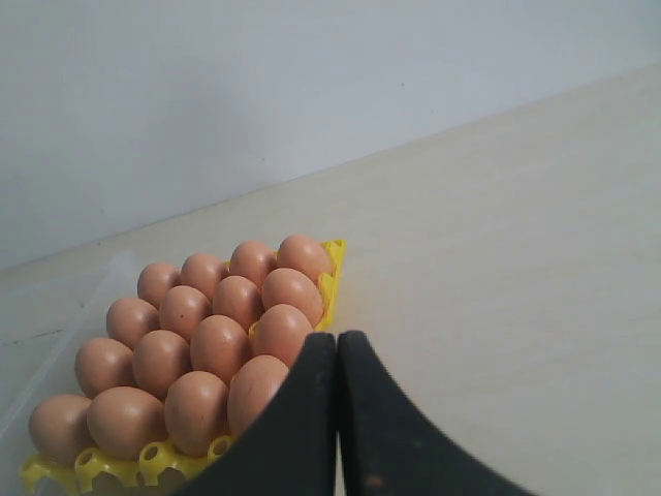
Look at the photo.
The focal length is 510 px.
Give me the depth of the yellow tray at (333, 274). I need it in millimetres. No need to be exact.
419
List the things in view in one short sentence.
There are brown eggs in a yellow tray, a pale tabletop, a light wall behind it and a dark gripper.
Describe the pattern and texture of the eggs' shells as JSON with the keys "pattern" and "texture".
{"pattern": "plain", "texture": "smooth"}
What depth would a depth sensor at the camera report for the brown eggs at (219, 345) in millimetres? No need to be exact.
344
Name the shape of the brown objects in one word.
Oval
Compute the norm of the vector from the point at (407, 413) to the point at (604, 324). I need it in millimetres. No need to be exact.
311
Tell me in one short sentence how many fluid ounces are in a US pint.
A US pint holds 16 US fluid ounces.
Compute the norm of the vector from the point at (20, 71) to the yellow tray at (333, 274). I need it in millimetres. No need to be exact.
492
